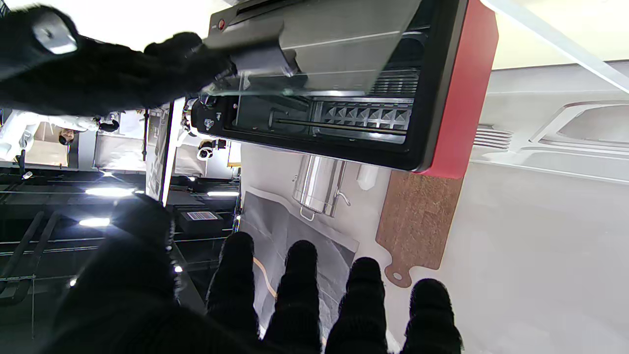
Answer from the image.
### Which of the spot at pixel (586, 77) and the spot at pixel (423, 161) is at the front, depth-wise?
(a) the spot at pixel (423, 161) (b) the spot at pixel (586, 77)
a

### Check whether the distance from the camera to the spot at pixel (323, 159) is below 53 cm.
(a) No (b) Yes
a

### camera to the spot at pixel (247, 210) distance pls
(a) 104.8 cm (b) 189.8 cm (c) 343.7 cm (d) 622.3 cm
a

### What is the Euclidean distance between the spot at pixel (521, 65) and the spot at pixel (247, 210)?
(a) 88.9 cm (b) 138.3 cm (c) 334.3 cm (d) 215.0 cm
a

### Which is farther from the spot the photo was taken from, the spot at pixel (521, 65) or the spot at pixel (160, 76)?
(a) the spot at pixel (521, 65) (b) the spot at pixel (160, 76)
a

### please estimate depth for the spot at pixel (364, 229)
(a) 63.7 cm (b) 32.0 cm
a

